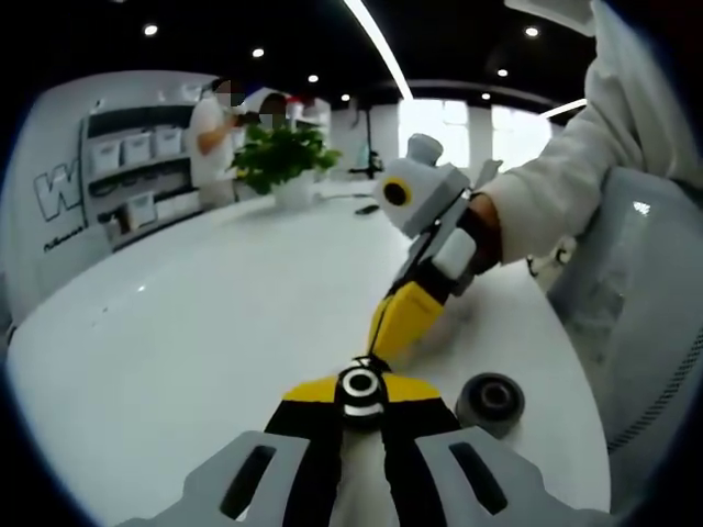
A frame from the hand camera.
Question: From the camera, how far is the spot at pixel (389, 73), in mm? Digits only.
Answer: 3275

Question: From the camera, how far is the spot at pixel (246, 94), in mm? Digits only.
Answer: 2486

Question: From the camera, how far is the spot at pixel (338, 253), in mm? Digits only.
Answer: 355

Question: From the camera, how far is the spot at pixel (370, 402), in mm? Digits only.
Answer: 112

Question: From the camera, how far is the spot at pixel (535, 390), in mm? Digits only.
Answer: 111

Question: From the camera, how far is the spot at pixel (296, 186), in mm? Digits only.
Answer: 700

